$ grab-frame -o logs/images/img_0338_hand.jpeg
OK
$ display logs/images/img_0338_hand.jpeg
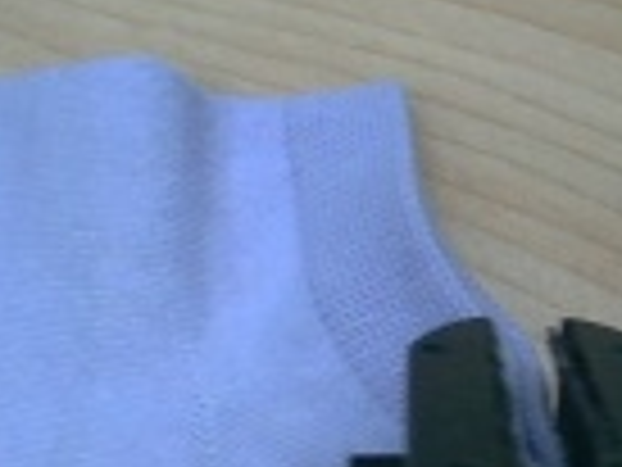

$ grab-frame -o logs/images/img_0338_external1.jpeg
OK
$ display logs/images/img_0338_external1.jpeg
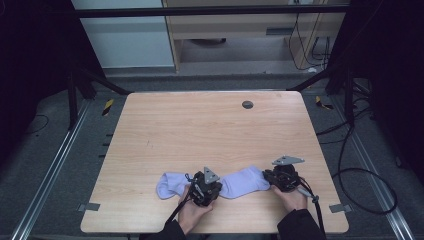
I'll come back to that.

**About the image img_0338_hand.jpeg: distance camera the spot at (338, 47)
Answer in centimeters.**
approximately 14.8 cm

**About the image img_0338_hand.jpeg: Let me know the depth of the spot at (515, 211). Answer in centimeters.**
approximately 12.8 cm

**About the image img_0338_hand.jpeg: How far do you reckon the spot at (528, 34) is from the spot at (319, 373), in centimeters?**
approximately 6.9 cm

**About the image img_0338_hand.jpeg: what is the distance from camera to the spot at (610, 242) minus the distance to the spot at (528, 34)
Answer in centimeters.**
approximately -2.1 cm

